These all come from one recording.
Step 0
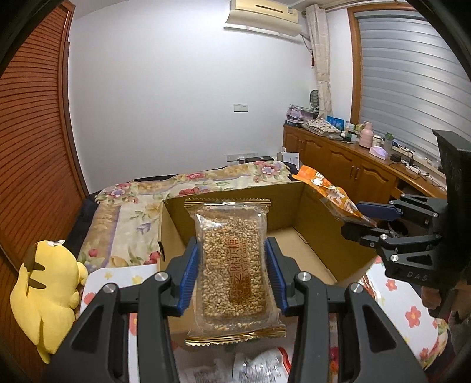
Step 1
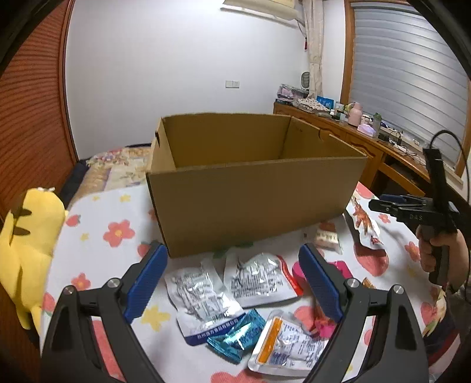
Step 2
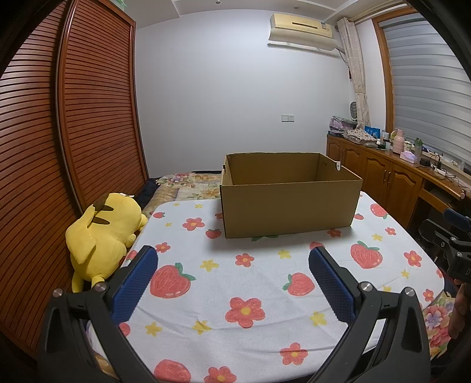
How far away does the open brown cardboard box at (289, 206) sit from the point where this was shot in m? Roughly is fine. The camera is 0.3 m from the open brown cardboard box at (289, 206).
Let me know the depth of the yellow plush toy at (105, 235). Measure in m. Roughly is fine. It's roughly 0.5 m from the lens.
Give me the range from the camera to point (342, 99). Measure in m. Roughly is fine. I'd estimate 1.9 m.
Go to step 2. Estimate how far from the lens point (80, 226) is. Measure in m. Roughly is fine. Somewhere near 0.5 m.
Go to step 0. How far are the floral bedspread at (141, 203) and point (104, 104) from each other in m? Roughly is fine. That's roughly 1.3 m.
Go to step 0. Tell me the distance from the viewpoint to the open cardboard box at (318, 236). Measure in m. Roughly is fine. Around 0.3 m.
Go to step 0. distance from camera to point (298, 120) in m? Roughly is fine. I'd say 1.9 m.
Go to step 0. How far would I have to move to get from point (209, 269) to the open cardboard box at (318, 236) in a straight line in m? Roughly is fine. approx 0.3 m
